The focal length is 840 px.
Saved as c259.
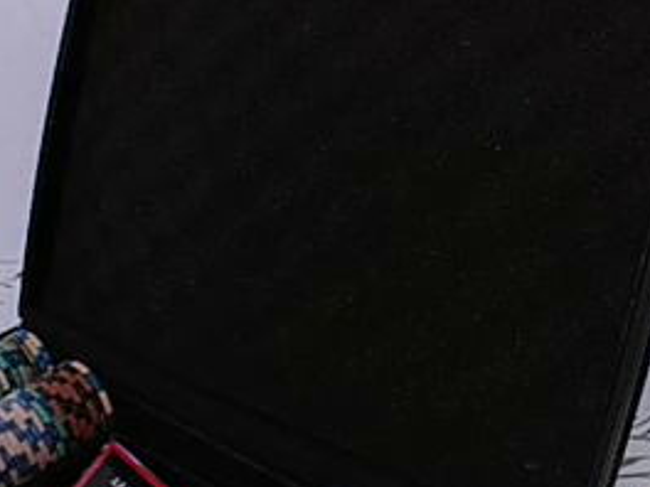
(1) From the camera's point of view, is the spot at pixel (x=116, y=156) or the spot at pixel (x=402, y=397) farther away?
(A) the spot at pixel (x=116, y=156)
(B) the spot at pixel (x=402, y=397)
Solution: A
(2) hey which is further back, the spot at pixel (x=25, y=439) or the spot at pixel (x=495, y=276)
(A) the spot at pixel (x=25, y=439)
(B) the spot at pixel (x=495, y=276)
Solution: A
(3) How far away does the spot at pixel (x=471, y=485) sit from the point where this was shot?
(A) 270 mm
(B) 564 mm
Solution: A
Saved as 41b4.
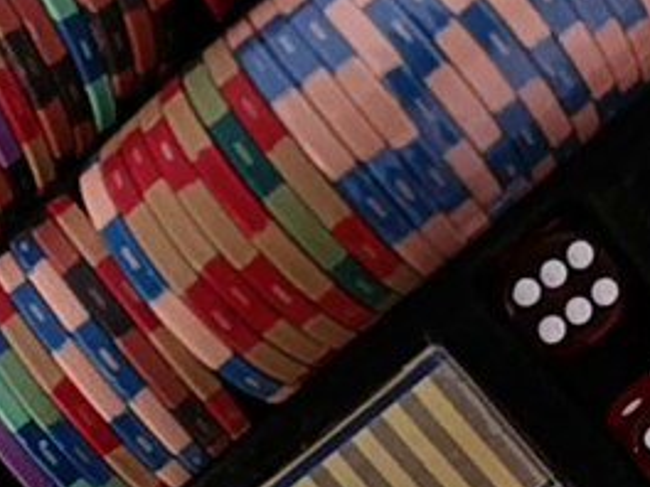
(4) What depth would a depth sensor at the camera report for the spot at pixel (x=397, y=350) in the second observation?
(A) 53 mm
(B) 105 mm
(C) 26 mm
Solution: B
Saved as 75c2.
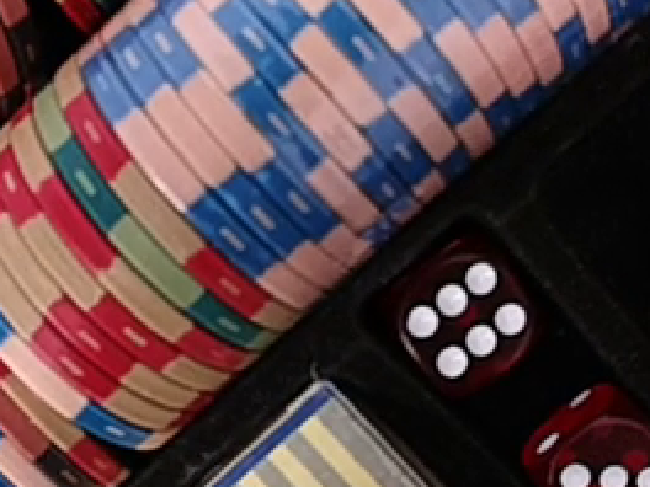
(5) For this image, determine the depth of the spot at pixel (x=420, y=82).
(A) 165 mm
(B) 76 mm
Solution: B
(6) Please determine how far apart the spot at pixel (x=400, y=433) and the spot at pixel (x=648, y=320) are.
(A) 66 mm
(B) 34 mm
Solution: B
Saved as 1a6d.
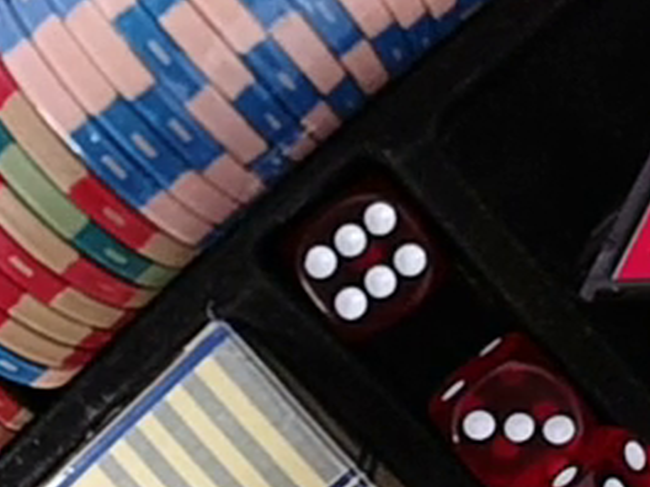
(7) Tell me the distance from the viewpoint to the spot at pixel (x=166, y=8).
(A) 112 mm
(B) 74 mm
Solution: B
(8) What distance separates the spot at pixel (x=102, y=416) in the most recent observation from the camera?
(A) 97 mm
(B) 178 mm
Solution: A
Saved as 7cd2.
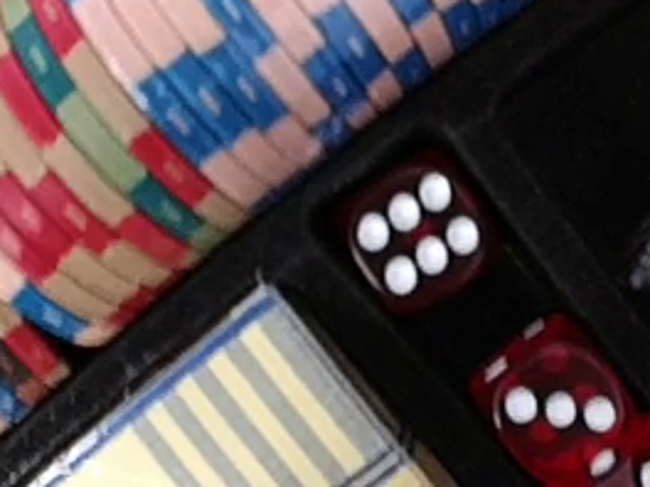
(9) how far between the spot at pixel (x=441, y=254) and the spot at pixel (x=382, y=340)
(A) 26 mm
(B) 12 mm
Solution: B
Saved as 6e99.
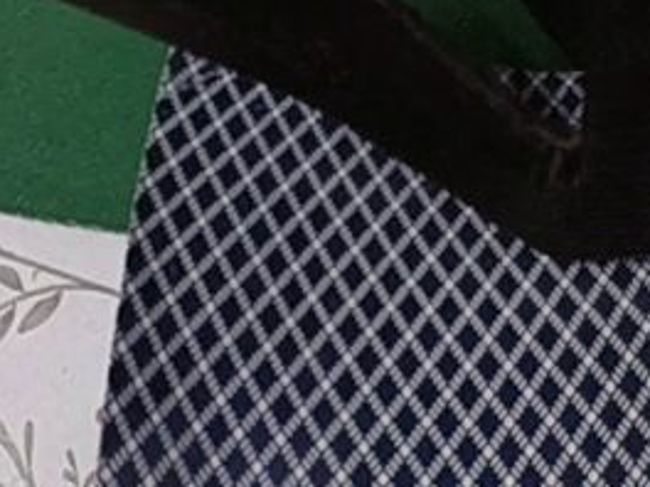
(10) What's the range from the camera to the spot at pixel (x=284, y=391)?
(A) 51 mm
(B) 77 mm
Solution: B
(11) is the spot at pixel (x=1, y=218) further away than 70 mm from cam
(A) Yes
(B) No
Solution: A
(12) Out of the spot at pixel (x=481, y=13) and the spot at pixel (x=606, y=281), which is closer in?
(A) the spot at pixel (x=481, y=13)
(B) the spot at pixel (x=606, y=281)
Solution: B
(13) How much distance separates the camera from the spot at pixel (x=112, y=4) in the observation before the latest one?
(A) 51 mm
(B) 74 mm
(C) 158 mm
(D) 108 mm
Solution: B
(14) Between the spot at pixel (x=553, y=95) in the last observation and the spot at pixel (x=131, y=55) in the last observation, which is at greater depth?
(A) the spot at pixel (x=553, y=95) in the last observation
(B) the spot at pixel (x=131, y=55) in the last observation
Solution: B
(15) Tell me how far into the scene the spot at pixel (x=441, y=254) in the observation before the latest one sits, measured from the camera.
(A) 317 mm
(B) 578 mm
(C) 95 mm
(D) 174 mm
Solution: C
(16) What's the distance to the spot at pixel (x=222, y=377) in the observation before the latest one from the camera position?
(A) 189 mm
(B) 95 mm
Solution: B
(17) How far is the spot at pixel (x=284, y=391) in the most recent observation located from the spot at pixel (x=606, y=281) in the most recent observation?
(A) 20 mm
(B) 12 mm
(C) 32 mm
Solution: C
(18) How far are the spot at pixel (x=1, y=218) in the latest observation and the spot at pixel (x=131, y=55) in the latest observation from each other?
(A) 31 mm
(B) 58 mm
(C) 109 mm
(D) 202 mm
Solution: A
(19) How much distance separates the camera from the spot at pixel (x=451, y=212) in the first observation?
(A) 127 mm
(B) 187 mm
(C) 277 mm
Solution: C
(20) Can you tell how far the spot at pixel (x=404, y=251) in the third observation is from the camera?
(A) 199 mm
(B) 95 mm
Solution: B
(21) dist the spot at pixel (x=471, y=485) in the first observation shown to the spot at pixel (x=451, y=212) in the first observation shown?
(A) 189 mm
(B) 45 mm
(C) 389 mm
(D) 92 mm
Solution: D
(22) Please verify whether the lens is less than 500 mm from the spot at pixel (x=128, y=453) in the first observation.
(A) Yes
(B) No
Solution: A
